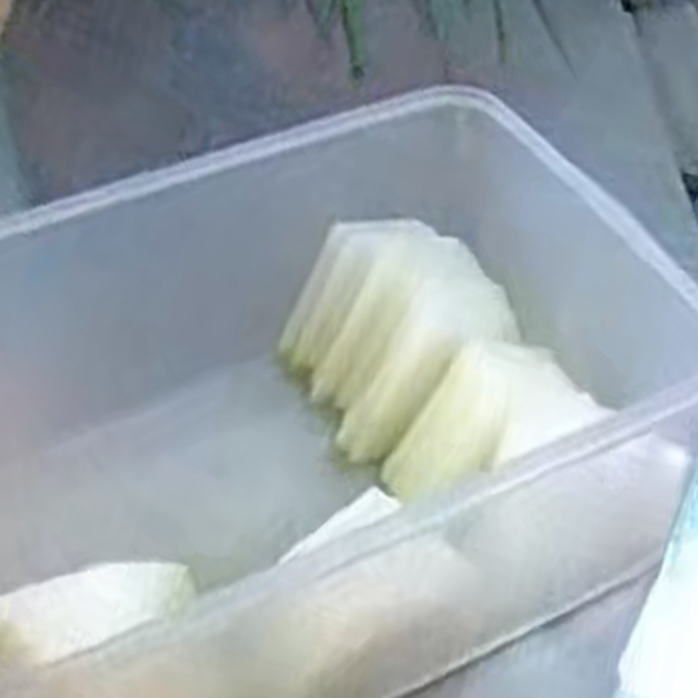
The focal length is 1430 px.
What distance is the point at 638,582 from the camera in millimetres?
508

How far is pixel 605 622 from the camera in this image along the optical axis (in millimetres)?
509

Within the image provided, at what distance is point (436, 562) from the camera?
1.516 feet

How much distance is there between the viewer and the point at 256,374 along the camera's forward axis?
23.08 inches

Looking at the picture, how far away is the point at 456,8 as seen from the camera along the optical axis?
85.8cm

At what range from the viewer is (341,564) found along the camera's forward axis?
455 millimetres

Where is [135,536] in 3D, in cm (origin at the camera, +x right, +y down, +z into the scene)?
(-7.9, 7.0, 53.5)

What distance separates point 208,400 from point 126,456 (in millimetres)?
42

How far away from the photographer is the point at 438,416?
1.797 ft

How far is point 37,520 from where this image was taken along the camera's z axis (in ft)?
1.726

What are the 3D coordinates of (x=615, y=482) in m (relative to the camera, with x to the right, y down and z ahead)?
(0.091, 0.045, 0.482)

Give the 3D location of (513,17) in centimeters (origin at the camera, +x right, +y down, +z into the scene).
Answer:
(10.0, -20.2, 86.2)

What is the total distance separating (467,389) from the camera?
0.543 m
